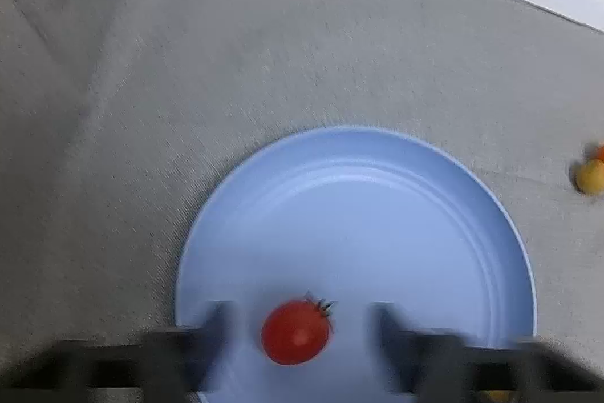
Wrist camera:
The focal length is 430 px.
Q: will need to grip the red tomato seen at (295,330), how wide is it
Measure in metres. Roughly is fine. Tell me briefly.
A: Somewhere near 0.03 m.
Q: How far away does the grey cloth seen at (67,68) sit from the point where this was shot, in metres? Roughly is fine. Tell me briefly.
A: Estimated at 0.21 m.
